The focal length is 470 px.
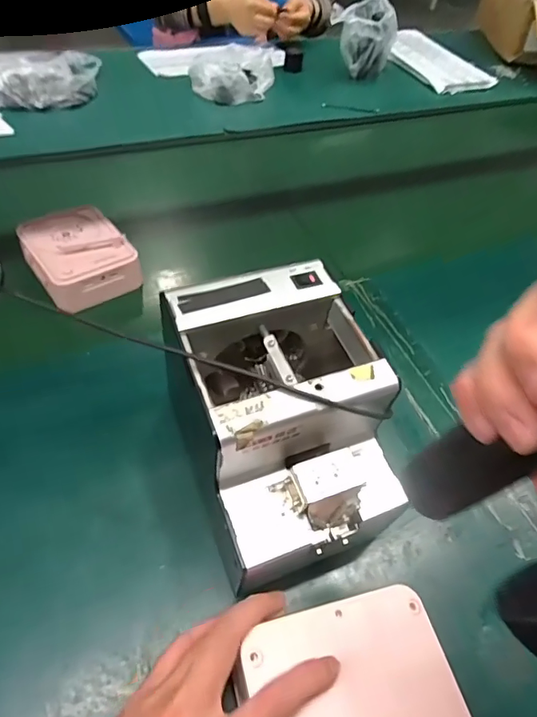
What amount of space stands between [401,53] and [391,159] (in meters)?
0.267

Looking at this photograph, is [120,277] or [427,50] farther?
[427,50]

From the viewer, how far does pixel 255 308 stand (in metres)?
0.331

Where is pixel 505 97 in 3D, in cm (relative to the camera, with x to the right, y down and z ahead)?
(51.0, -56.2, 101.7)

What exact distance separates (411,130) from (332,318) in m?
1.104

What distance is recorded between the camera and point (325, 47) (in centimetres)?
99.4

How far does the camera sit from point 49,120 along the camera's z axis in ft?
2.570

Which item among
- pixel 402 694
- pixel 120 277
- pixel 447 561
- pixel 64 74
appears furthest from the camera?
pixel 64 74

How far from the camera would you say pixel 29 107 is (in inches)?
30.49

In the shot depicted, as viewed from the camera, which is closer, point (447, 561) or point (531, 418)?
point (531, 418)

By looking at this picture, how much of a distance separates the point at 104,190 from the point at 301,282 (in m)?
0.709

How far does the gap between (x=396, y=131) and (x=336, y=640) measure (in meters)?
1.262

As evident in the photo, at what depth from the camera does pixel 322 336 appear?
372 mm

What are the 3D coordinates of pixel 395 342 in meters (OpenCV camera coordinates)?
(0.138, -0.017, 0.514)

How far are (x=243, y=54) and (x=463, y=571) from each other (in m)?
0.960

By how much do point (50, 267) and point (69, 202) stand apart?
0.412 meters

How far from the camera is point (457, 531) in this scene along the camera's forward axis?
393mm

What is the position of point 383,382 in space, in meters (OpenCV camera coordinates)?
(0.073, 0.015, 0.300)

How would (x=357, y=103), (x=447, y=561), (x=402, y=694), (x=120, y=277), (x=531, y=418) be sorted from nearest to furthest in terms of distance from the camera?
1. (x=531, y=418)
2. (x=402, y=694)
3. (x=447, y=561)
4. (x=120, y=277)
5. (x=357, y=103)

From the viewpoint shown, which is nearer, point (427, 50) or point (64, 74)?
point (64, 74)

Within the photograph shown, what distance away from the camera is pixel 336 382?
0.971 feet

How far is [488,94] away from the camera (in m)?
1.014

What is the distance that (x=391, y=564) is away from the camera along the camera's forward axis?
0.374m
